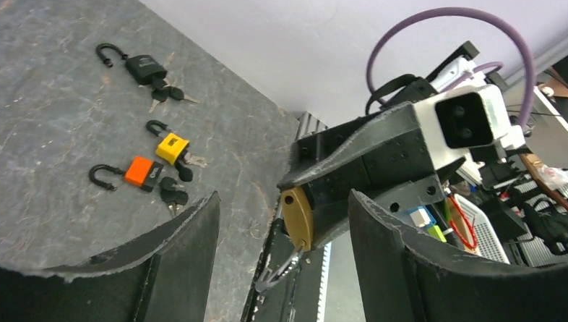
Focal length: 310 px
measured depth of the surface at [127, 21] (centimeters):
64
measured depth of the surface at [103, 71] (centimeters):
54
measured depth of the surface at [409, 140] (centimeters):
24
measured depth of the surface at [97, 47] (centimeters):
55
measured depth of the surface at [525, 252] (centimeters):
314
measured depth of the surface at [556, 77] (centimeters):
78
